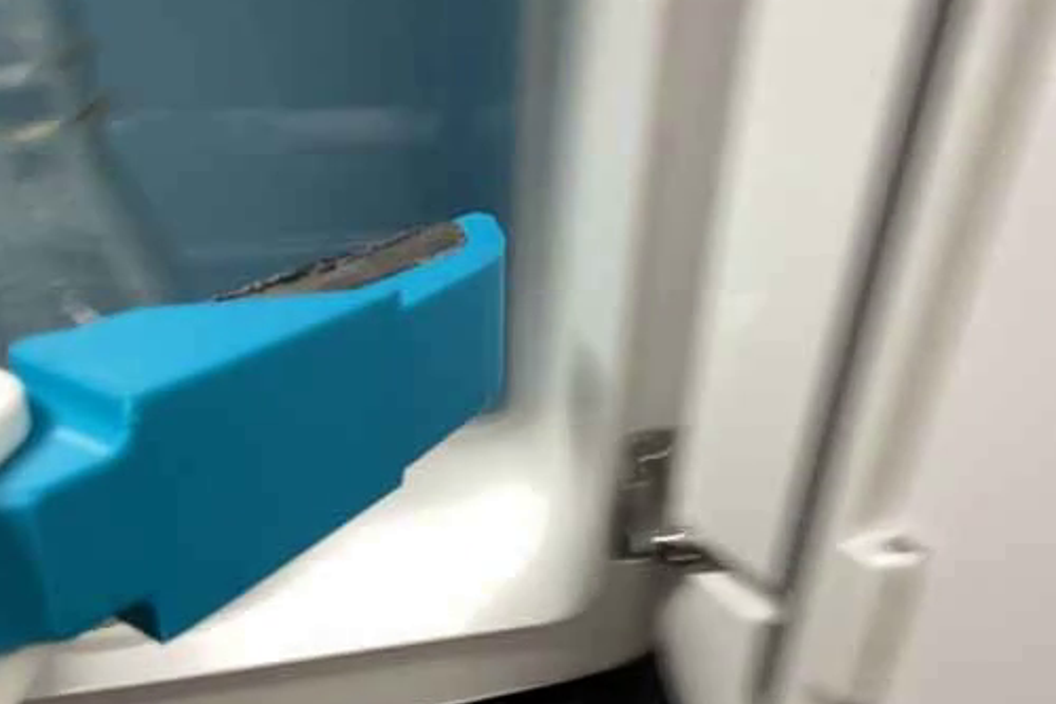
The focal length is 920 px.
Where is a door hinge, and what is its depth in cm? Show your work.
Location: (645, 535)
Edge pixels: (627, 439), (668, 564)
Size in the image = sqrt((668 - 627)^2 + (564 - 439)^2) = 132 px
Actual size ≈ 2.6 cm
Distance from the camera = focal length * actual size / size in the image = 920 * 2.6 / 132 = 18.1 cm
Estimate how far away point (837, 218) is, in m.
0.12
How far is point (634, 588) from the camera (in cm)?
19.1
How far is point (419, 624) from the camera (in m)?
0.18
